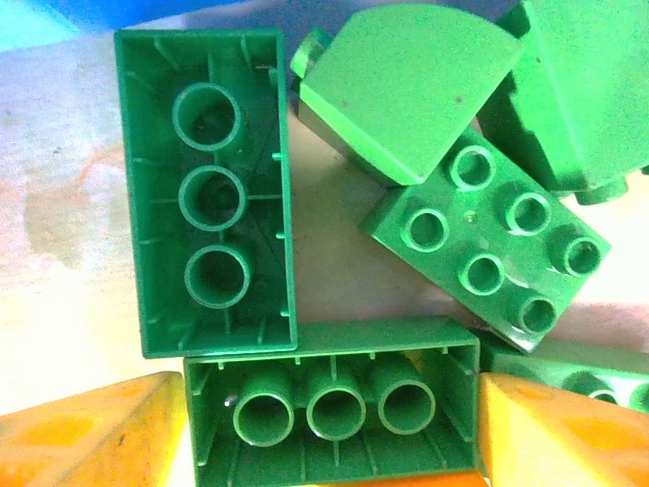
Input: Tap the green legos @ (477, 152) on its right side, camera view. Does the green legos @ (477, 152) end up closer or farther, relative to the green brick @ (330, 405)?
Output: Closer
Input: Which side of the green legos @ (477, 152), right or left from the camera's view, can a gripper come in from sideways with no risk of bumping the green brick @ (330, 405)?
Output: Right
Input: If this image were a map with north pointing down, which of the green brick @ (330, 405) or the green legos @ (477, 152) would lie further north?
Output: The green brick
Input: Printing this photo line by line beginning at the top, would the green brick @ (330, 405) start printing later than the green legos @ (477, 152)?
Output: Yes
